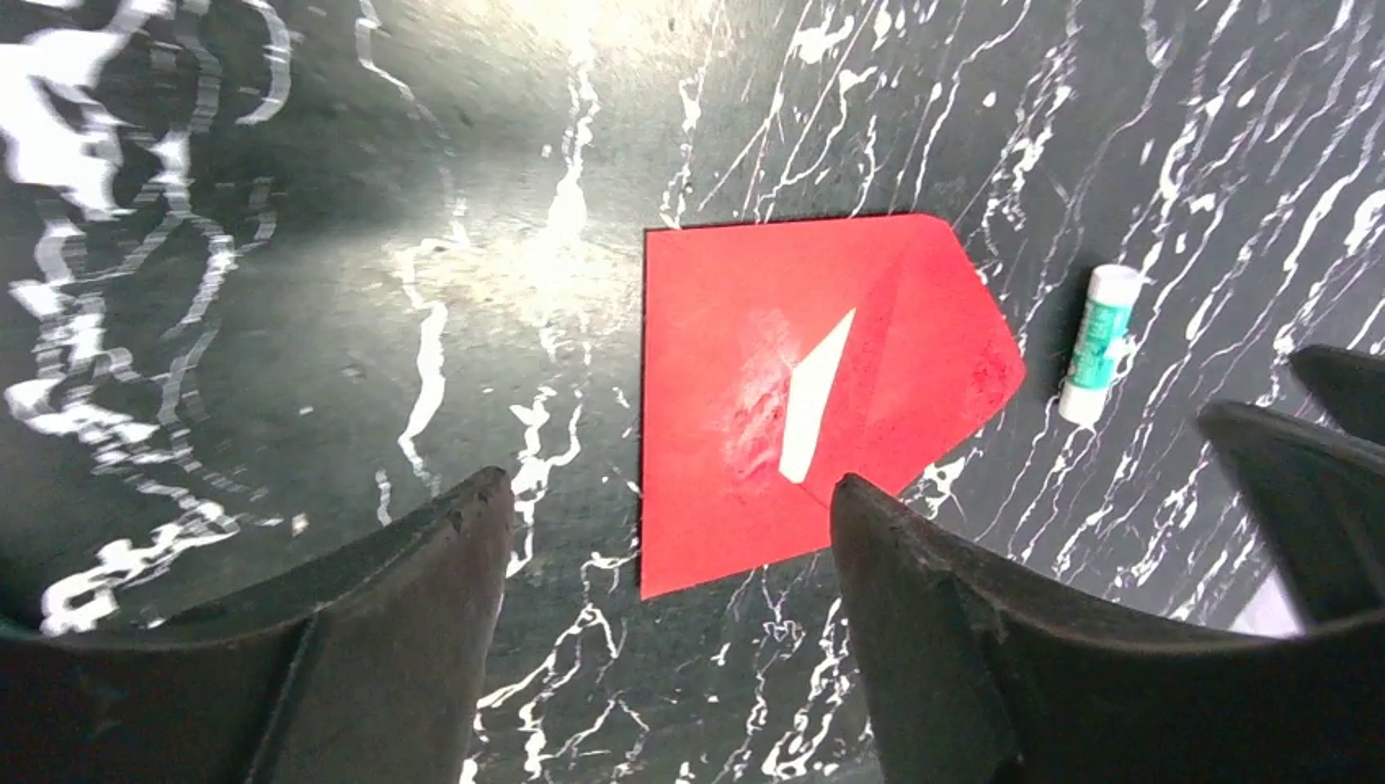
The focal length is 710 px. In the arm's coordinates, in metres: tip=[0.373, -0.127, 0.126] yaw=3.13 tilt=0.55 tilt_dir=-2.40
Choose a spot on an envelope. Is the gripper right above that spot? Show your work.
Envelope: at (833, 363)
Spot straight below the gripper: (542, 308)
Gap right in the image ≈ 0.117 m
Gap up in the image ≈ -0.042 m
Image right, in the arm's axes = (cos(yaw), sin(yaw)) = (cos(3.13), sin(3.13)) = (-1.000, 0.012)
Image up, in the arm's axes = (-sin(yaw), cos(yaw)) = (-0.012, -1.000)
Move = gap right * image right + gap up * image up = 0.117 * (-1.000, 0.012) + (-0.042) * (-0.012, -1.000) = (-0.116, 0.043) m
Target = tip + move = (0.373, -0.127) + (-0.116, 0.043) = (0.257, -0.084) m
Length of the move = sqrt((-0.116)^2 + 0.043^2) = 0.124 m
Lined up (within 0.02 m)? 0.124 >= 0.02, so no
